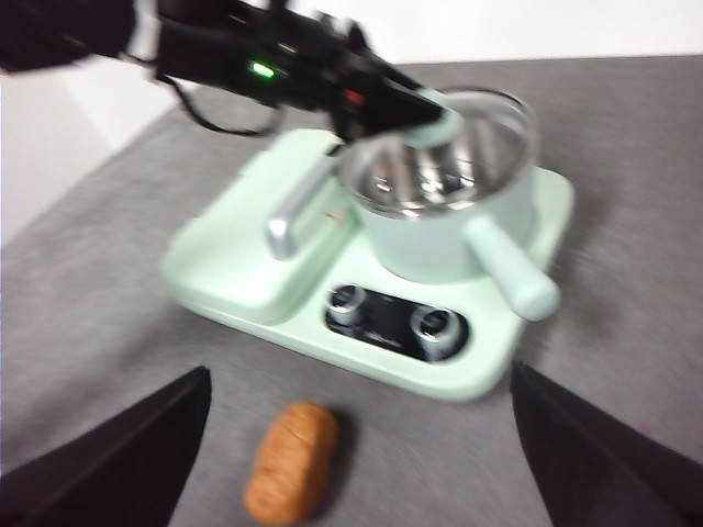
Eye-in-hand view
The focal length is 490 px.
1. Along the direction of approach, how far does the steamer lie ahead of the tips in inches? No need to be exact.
10 inches
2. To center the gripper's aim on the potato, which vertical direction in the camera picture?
down
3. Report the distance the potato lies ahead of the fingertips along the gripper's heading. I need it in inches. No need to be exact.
7 inches
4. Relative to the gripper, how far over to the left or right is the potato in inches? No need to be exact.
left by 2 inches
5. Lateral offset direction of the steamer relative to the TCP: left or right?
right
